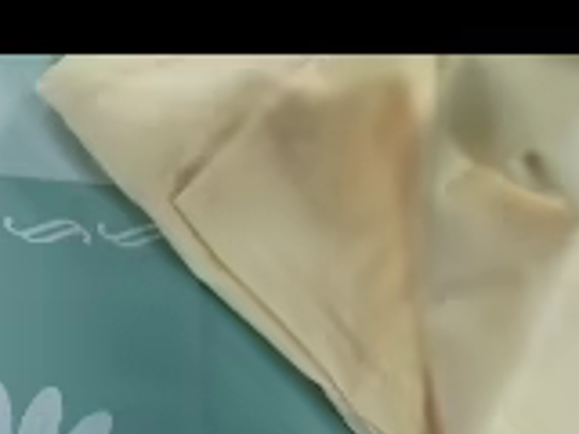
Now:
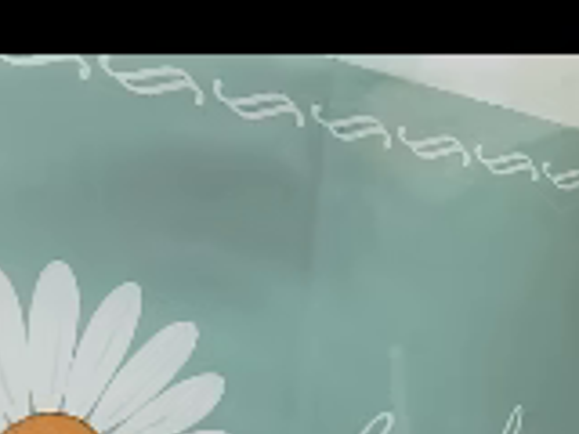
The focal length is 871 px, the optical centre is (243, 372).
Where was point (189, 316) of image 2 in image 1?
[104, 407]
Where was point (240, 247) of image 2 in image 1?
[138, 348]
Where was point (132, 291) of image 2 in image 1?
[53, 394]
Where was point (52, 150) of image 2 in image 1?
out of view
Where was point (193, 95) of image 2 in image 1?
[83, 238]
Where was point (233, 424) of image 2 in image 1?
out of view
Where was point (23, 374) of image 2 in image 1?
out of view
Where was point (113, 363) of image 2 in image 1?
out of view
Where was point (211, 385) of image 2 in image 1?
out of view
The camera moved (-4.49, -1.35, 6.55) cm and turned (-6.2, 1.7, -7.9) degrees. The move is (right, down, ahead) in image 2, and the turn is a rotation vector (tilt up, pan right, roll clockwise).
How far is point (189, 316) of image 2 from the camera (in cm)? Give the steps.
Same point in image 1: (104, 407)
Lens distortion: small
With the camera's turn undone = (104, 407) rotated by (6.2, -1.7, 7.9) degrees = (80, 291)
Parallax in x = 80 − 189 = -109 px
Pixels from centre = 80 − 243 = -163 px
Depth = (focal length × move right − pixels from centre × move ahead) ÷ parallax = (871 × (-4.49) − (-163) × 6.55) ÷ (-109) = (-3910.79 − (-1067.65)) ÷ (-109) = -2843.14 ÷ (-109) = 26.1 cm
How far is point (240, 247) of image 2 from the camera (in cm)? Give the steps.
Same point in image 1: (138, 348)
Lens distortion: small
With the camera's turn undone = (138, 348) rotated by (6.2, -1.7, 7.9) degrees = (121, 237)
Parallax in x = 121 − 240 = -119 px
Pixels from centre = 121 − 243 = -122 px
Depth = (focal length × move right − pixels from centre × move ahead) ÷ parallax = (871 × (-4.49) − (-122) × 6.55) ÷ (-119) = (-3910.79 − (-799.1)) ÷ (-119) = -3111.69 ÷ (-119) = 26.1 cm
